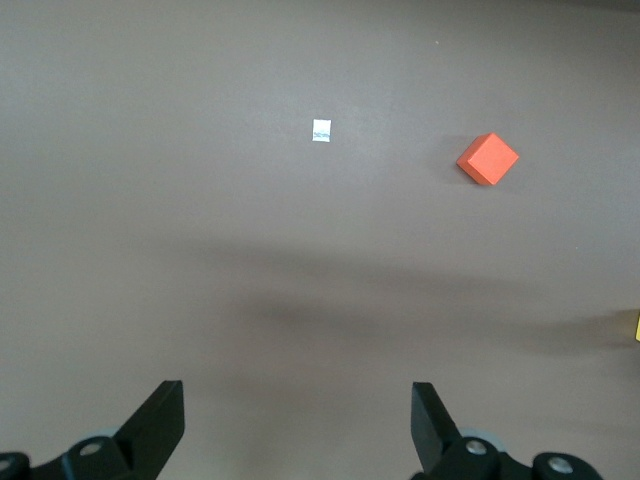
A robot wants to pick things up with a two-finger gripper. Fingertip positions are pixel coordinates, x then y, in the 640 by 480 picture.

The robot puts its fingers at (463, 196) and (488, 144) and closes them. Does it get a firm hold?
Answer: No

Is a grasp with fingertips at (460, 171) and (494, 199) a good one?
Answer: No

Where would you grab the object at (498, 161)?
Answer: [[464, 183], [501, 135]]

